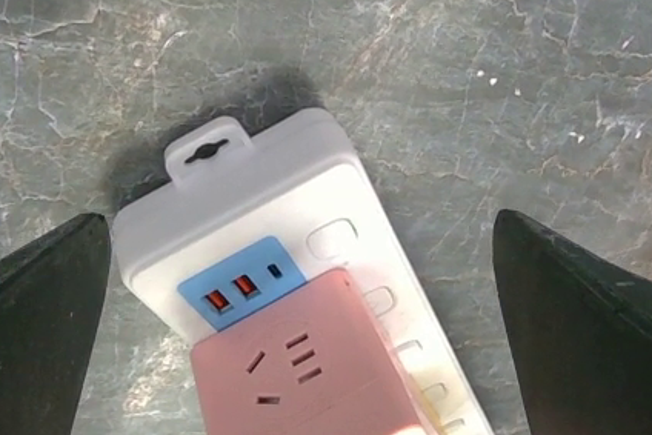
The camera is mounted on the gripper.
Taking depth into account, what's the distance between the long white plastic power strip seen at [297, 163] and the pink cube-shaped adapter seen at [306, 401]?
1) 5 inches
2) 2 inches
3) 3 inches
=> 3
For a 0.8 inches opening, is the small blue USB panel narrow enough?
1) Yes
2) No
=> 2
